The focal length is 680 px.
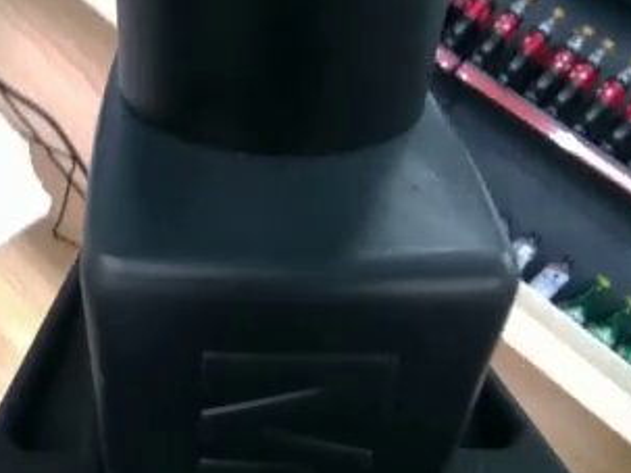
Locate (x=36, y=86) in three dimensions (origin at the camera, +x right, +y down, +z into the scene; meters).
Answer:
(-0.264, -0.143, 0.621)

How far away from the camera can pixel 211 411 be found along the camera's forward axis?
0.06 meters

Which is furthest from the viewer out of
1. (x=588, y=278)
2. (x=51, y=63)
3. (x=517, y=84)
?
(x=517, y=84)

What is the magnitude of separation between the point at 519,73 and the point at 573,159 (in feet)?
1.22

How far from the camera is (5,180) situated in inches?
14.74

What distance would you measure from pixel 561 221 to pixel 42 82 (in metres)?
1.53

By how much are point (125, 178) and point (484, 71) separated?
2.26 metres

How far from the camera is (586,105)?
83.48 inches

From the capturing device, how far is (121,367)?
0.06 m

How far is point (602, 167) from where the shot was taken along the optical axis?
6.295 ft

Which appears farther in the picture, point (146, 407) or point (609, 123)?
point (609, 123)

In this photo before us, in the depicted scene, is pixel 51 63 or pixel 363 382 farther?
pixel 51 63

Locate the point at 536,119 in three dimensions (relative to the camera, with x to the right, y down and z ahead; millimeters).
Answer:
(578, -309, 2009)

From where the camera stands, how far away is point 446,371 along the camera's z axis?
0.206 feet

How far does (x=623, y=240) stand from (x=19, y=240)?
1670 millimetres

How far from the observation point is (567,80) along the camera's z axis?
214.1cm

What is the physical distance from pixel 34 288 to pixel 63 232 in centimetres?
9.8

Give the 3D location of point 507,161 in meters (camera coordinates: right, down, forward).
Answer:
(0.494, -0.193, 1.965)

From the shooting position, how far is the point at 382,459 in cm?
6.8

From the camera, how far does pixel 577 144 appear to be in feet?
6.44

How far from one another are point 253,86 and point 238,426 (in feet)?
0.10

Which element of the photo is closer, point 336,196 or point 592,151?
point 336,196

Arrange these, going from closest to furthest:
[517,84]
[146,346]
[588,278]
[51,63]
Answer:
[146,346], [51,63], [588,278], [517,84]
